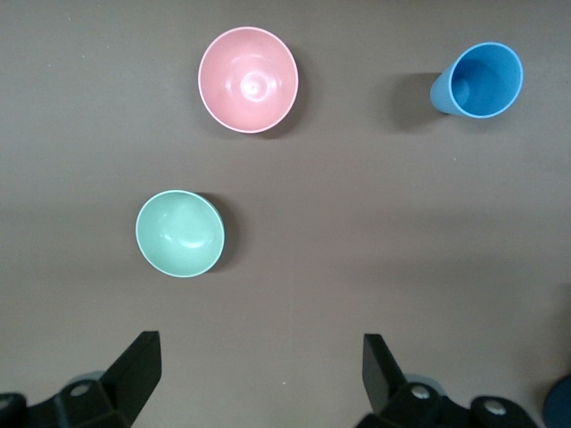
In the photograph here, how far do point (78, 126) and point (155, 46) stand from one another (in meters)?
0.176

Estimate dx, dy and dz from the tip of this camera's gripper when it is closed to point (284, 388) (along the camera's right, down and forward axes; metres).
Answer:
(0.004, 0.249, 0.450)

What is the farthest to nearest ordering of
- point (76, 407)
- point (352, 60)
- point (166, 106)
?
point (166, 106)
point (352, 60)
point (76, 407)

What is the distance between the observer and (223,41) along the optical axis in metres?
0.456

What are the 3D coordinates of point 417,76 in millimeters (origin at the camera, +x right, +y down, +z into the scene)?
(187, -200, 493)

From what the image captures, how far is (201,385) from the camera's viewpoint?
62.5cm

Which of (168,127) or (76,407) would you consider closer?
(76,407)

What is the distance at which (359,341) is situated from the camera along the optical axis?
58.4 centimetres

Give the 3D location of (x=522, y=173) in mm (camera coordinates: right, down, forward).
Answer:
(350, -63, 510)

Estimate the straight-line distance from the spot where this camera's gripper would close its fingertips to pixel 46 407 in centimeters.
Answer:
8.7

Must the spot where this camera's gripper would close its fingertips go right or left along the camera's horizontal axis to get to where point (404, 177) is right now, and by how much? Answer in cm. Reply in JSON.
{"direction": "right", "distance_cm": 18.8}

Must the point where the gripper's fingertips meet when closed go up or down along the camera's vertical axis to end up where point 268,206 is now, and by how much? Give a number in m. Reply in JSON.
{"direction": "up", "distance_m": 0.074}

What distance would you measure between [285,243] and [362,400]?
31.8cm

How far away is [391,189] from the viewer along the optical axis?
529mm

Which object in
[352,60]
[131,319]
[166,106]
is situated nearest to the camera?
[352,60]

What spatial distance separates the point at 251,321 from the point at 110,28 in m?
0.509

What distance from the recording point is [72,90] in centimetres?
53.1

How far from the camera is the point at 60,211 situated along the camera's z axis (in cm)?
57.5

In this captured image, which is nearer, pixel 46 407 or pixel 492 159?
pixel 46 407

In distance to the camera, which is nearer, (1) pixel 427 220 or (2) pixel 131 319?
(1) pixel 427 220

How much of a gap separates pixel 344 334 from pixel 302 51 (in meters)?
0.455

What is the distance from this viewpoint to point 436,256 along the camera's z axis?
0.545 meters

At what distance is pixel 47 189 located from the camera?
568 millimetres

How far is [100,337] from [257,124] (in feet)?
1.562

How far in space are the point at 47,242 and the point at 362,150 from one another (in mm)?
548

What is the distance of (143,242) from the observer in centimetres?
52.4

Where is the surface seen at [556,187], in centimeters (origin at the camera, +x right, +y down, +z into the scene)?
(40.1, -4.2, 51.1)
